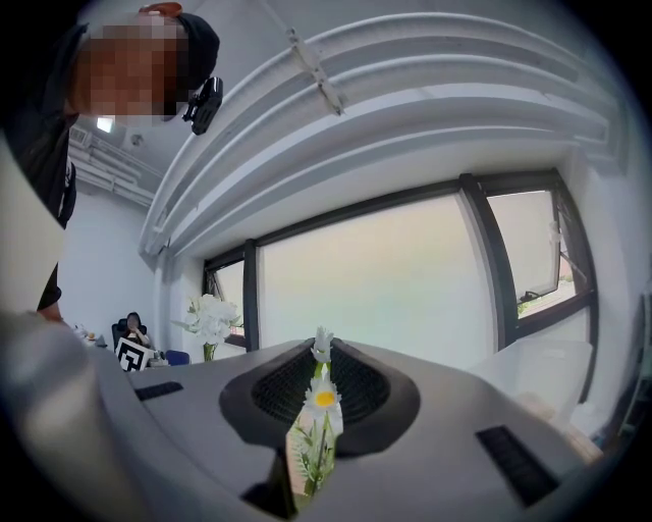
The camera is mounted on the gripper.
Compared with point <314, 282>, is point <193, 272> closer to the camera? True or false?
False.

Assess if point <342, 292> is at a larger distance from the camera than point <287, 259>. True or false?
False.

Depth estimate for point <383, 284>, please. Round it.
33 inches.

